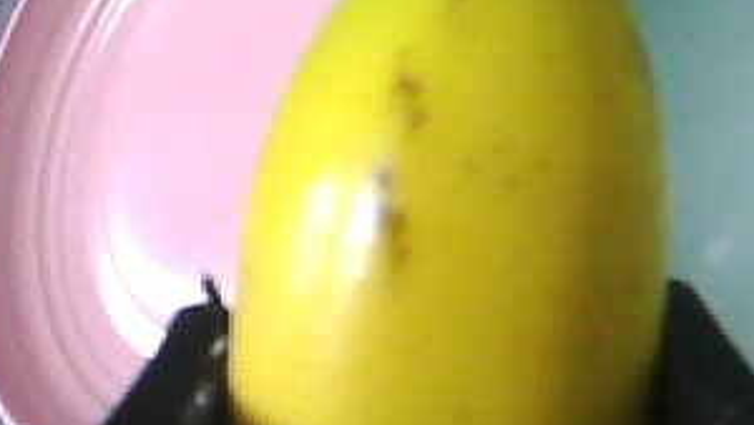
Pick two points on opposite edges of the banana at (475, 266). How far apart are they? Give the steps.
Actual size ≈ 3.0 cm
Endpoints: (242, 259), (661, 273)
Apparent size = sqrt((661 - 242)^2 + (273 - 259)^2) = 419 px
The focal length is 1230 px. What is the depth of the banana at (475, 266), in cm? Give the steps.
Distance = focal length * actual size / apparent size = 1230 * 3.0 / 419 = 8.8 cm
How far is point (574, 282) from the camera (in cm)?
8.2
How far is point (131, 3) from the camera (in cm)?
40.7
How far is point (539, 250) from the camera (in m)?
0.082
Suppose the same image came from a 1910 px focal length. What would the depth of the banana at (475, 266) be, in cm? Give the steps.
Distance = focal length * actual size / apparent size = 1910 * 3.0 / 419 = 13.7 cm
